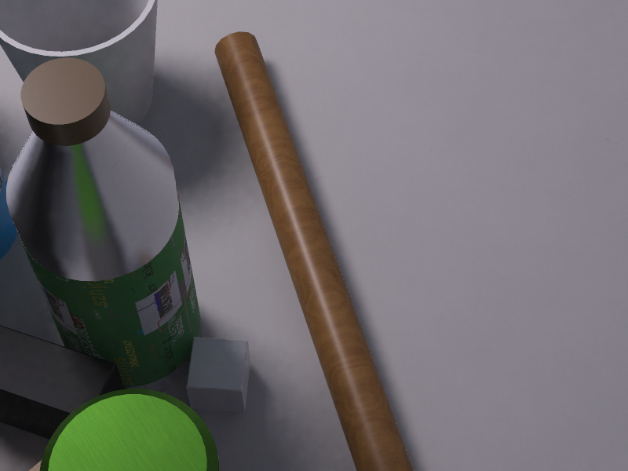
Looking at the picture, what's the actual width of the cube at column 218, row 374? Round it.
1 inch or so.
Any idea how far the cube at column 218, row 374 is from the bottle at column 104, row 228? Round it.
It's about 5 inches.
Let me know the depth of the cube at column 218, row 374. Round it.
The cube at column 218, row 374 sits about 22 inches away.
